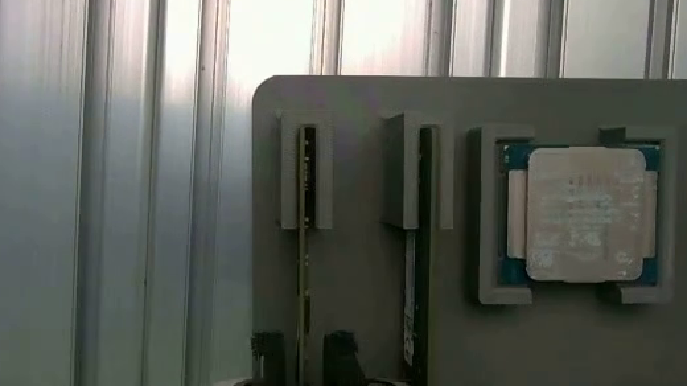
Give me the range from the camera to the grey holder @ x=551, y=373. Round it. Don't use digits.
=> eighteen centimetres
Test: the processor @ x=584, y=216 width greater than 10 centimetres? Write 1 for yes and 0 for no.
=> 0
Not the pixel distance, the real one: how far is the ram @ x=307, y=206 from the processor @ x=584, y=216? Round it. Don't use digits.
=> nine centimetres
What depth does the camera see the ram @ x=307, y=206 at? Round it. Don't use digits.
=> sixteen centimetres
